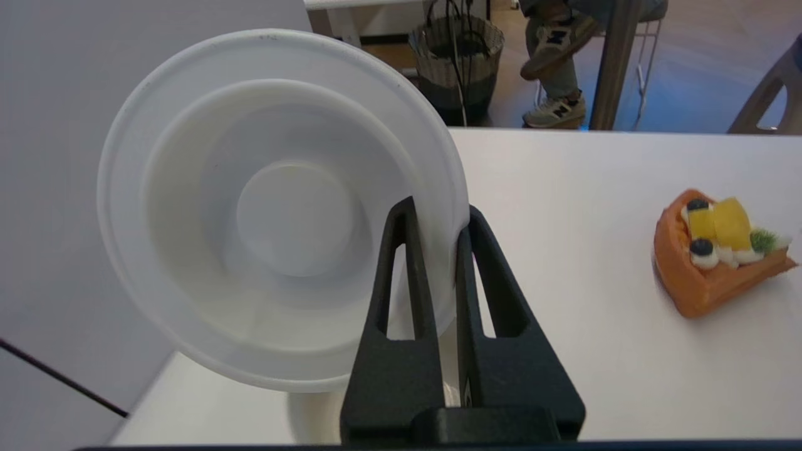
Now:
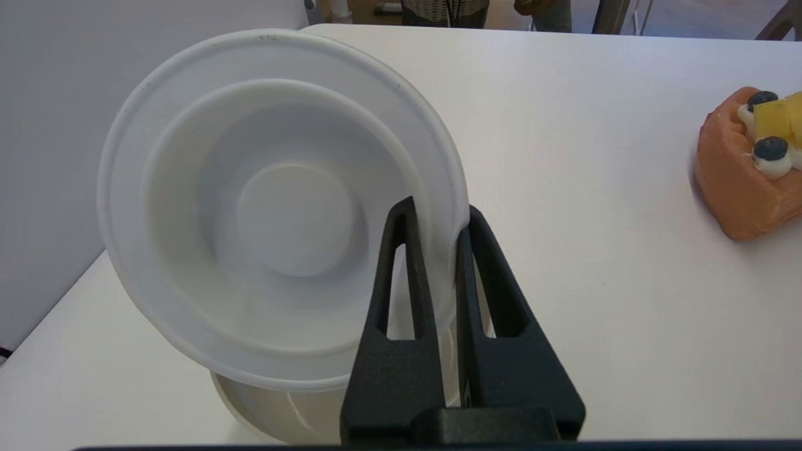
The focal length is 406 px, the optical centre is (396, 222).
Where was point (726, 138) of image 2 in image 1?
[671, 235]
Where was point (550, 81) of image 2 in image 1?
[540, 172]
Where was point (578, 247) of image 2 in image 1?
[561, 321]
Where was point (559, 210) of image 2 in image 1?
[546, 288]
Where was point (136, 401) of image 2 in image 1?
out of view
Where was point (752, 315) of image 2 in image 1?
[702, 379]
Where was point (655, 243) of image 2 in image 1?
[624, 317]
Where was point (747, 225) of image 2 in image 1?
[691, 306]
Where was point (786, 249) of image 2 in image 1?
[732, 322]
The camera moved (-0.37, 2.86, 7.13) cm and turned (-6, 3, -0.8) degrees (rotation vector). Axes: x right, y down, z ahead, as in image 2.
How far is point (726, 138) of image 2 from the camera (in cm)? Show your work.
Same point in image 1: (671, 235)
Lens distortion: small
Corrected for the turn = (671, 235) rotated by (6, -3, 0.8) degrees = (642, 196)
Parallax in x = 642 - 726 = -84 px
Pixels from centre = 642 - 396 = 246 px
Depth = (focal length * move right - pixels from centre * move ahead) / parallax = (406 * (-0.37) - 246 * 7.13) / (-84) = (-150.22 - 1753.98) / (-84) = -1904.2 / (-84) = 22.7 cm
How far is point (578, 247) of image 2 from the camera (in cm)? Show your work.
Same point in image 1: (561, 321)
Lens distortion: small
Corrected for the turn = (561, 321) rotated by (6, -3, 0.8) degrees = (533, 278)
Parallax in x = 533 - 578 = -45 px
Pixels from centre = 533 - 396 = 137 px
Depth = (focal length * move right - pixels from centre * move ahead) / parallax = (406 * (-0.37) - 137 * 7.13) / (-45) = (-150.22 - 976.81) / (-45) = -1127.03 / (-45) = 25.0 cm
